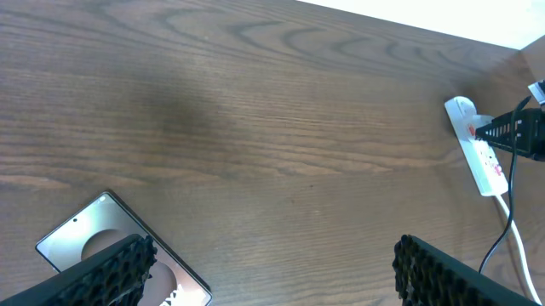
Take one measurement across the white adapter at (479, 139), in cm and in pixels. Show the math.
True size ≈ 20.2 cm
Endpoints: (462, 97), (501, 193)
Apparent size = sqrt((501 - 462)^2 + (193 - 97)^2) = 104 px
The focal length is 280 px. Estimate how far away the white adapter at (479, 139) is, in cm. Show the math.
Distance = focal length * true size / apparent size = 280 * 20.2 / 104 = 54.4 cm
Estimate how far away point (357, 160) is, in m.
0.446
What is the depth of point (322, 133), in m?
0.440
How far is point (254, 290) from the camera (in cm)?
32.0
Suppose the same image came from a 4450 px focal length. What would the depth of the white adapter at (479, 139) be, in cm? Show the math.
Distance = focal length * true size / apparent size = 4450 * 20.2 / 104 = 864.3 cm
